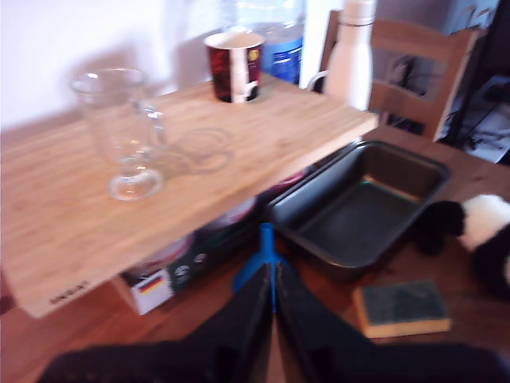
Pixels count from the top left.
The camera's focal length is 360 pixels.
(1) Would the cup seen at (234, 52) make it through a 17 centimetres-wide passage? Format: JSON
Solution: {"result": true}
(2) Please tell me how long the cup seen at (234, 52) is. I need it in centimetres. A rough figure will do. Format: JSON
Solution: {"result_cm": 11}
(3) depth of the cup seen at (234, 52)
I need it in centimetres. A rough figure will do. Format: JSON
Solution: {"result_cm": 47}
